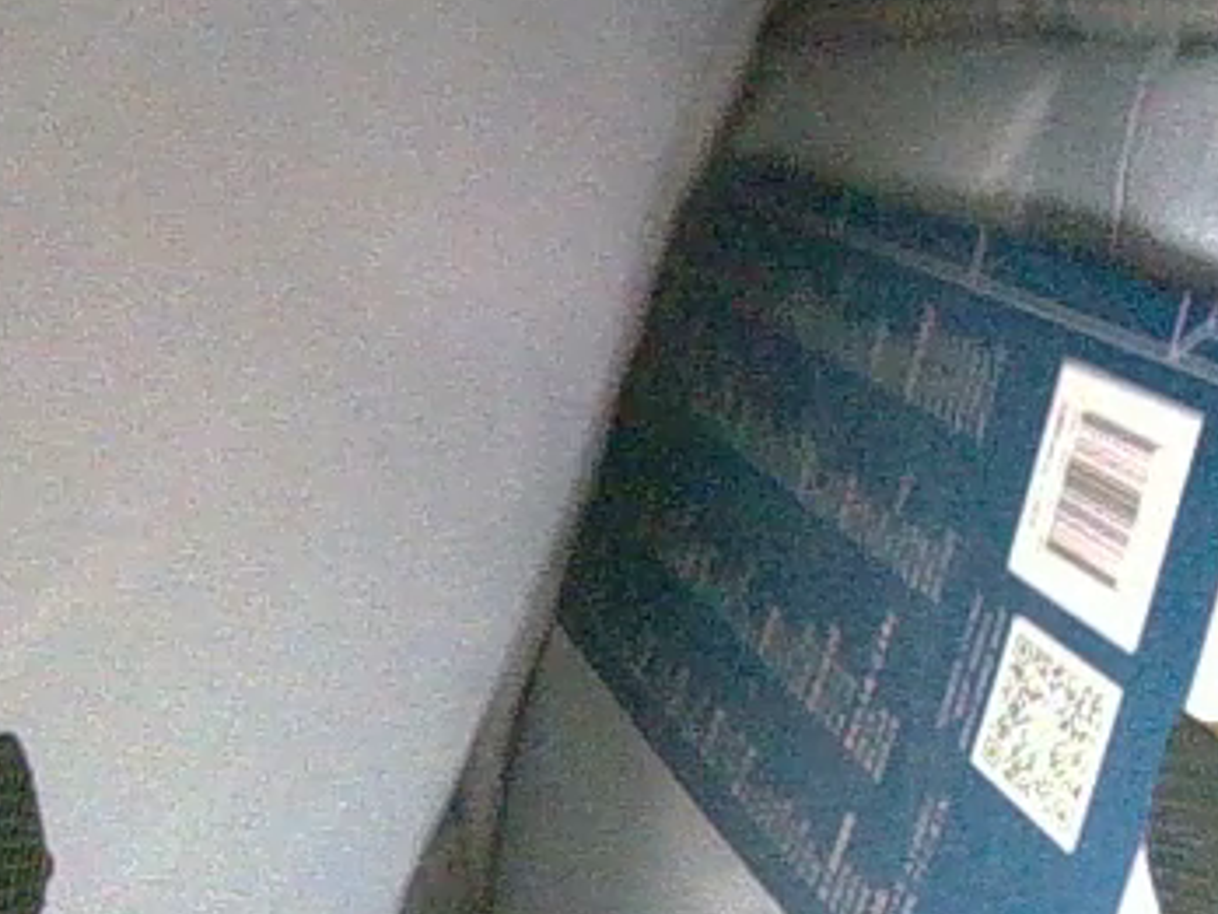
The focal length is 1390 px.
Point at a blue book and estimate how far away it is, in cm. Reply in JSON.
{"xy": [915, 632], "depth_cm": 23.1}
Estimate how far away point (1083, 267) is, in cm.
21.7
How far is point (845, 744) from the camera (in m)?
0.239
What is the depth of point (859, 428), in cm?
25.2
